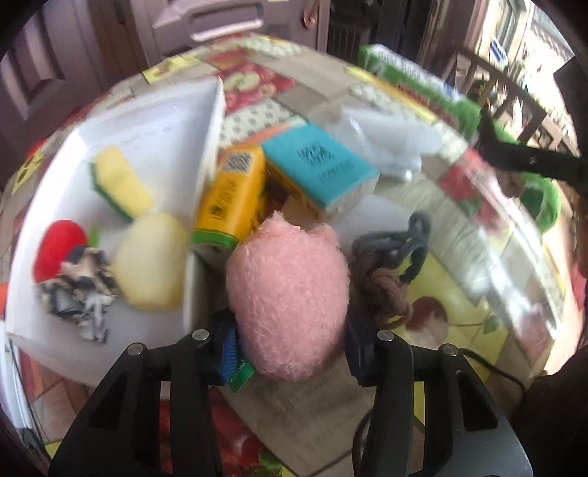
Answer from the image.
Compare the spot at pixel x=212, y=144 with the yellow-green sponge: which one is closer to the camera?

yellow-green sponge

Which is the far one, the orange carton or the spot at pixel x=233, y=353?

orange carton

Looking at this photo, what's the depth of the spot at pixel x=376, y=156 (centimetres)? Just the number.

16.3

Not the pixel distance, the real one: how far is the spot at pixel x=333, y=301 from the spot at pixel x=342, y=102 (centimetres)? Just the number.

24.6

